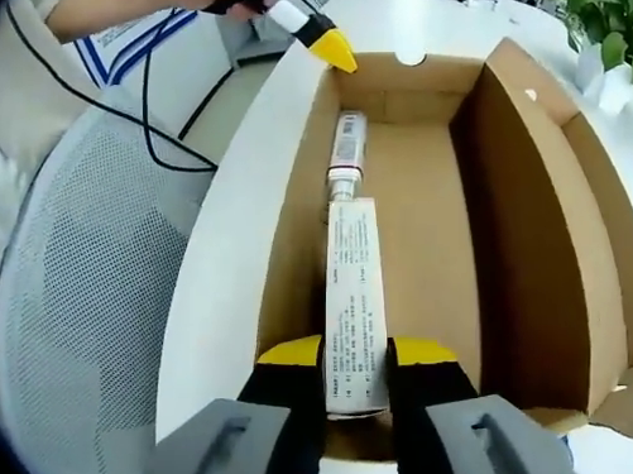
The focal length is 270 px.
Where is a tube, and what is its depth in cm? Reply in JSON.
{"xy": [349, 143], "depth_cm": 23.2}
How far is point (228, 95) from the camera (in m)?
1.822
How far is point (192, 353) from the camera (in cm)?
17.0
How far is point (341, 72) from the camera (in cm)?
23.0
